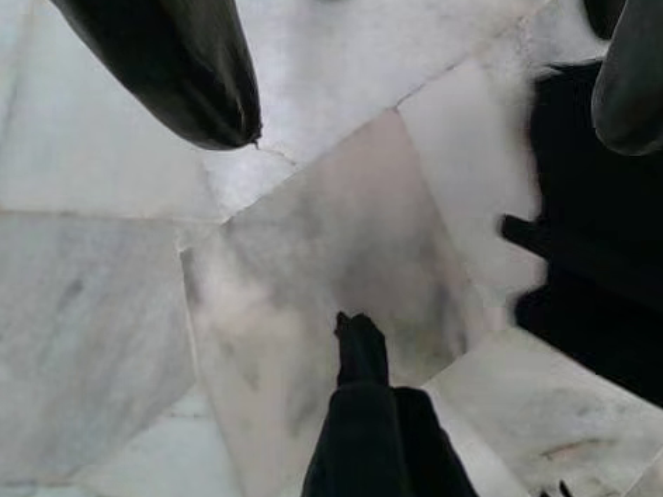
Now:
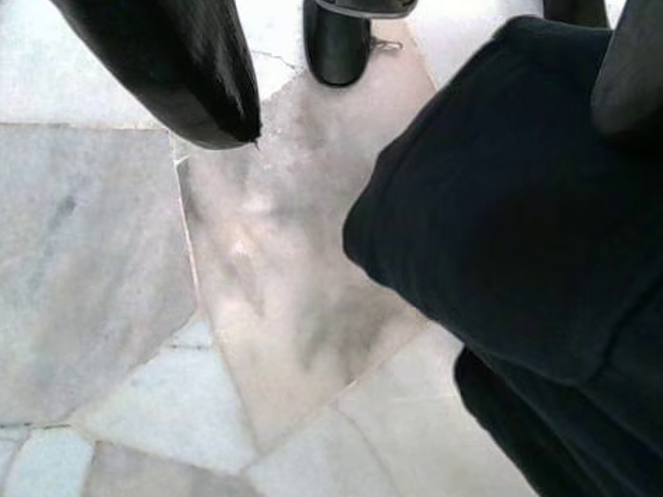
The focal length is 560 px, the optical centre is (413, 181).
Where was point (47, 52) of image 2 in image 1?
[57, 145]
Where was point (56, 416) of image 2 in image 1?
[61, 476]
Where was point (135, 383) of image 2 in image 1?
[135, 448]
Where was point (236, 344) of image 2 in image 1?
[231, 414]
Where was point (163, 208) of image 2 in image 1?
[166, 291]
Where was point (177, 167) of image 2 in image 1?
[180, 255]
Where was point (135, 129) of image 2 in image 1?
[141, 219]
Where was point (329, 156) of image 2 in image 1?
[324, 247]
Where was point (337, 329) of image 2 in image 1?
[325, 401]
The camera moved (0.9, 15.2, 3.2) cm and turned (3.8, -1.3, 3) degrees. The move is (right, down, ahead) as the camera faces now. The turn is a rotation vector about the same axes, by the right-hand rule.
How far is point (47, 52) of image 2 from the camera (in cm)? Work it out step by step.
Match in image 1: (57, 145)
Lens distortion: small
With the camera's turn undone = (57, 145) rotated by (-3.8, 1.3, -3) degrees = (75, 200)
Shift in y = 200 − 52 = 148 px
Pixels from centre = 200 − 181 = 19 px
Depth = (focal length × move down − pixels from centre × move ahead) / shift = (560 × 15.2 − 19 × 3.2) / 148 = (8512 − 60.8) / 148 = 8451.2 / 148 = 57.1 cm
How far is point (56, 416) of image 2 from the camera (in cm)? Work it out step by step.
Match in image 1: (61, 476)
Lens distortion: small
With the camera's turn undone = (61, 476) rotated by (-3.8, 1.3, -3) degrees = (82, 539)
Shift in y = 539 − 416 = 123 px
Pixels from centre = 539 − 181 = 358 px
Depth = (focal length × move down − pixels from centre × move ahead) / shift = (560 × 15.2 − 358 × 3.2) / 123 = (8512 − 1145.6) / 123 = 7366.4 / 123 = 59.9 cm
